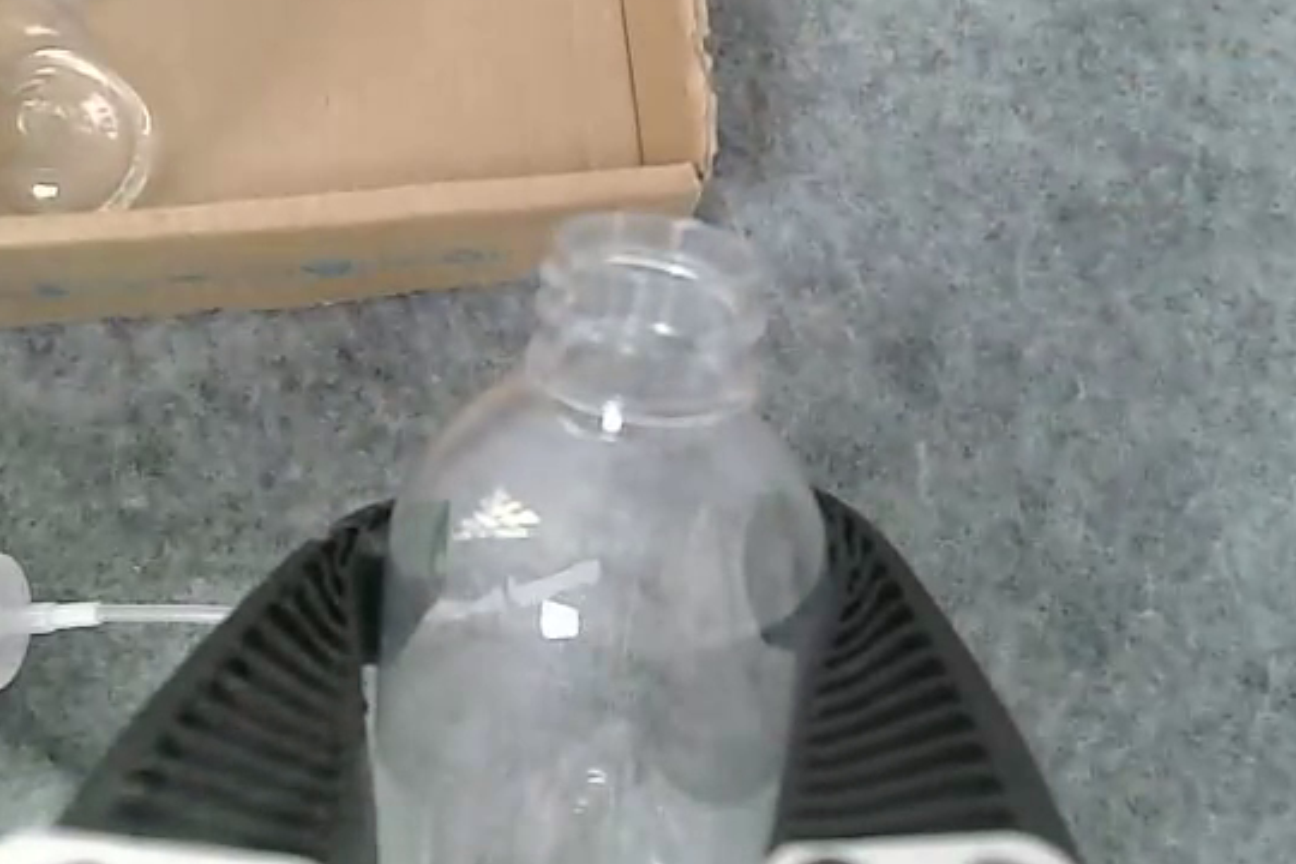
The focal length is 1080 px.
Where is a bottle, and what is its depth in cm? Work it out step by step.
Pixel: (603, 584)
Edges: (389, 558), (820, 590)
Size in the image = √((820 − 389)² + (590 − 558)²) = 432 px
Actual size ≈ 4.5 cm
Depth = focal length × actual size / size in the image = 1080 × 4.5 / 432 = 11.2 cm
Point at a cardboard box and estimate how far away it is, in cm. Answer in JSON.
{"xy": [385, 118], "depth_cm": 21.4}
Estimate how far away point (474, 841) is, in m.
0.109
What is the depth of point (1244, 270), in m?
0.224
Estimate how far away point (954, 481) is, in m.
0.212
